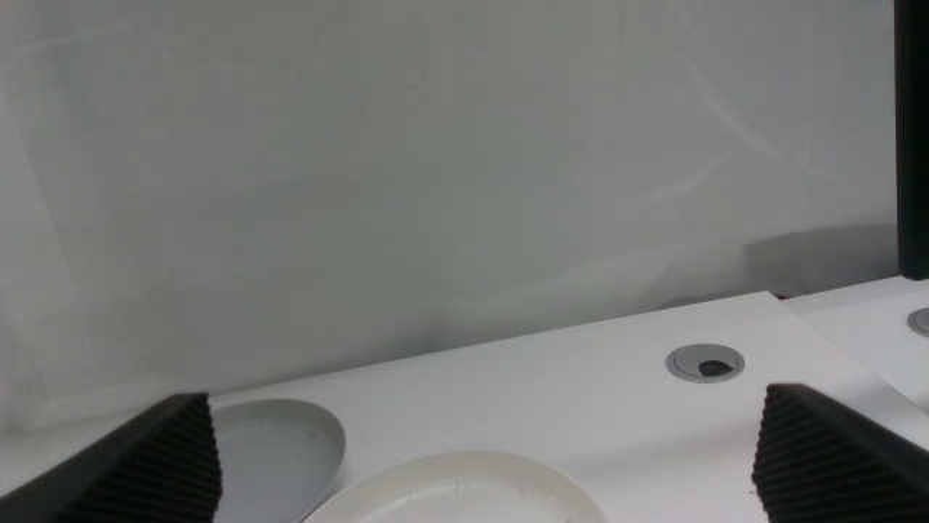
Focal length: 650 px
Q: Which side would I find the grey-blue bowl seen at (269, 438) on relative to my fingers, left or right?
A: left
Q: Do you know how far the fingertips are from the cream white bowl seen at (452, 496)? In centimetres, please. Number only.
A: 32
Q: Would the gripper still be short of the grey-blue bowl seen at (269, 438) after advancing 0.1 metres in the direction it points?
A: yes
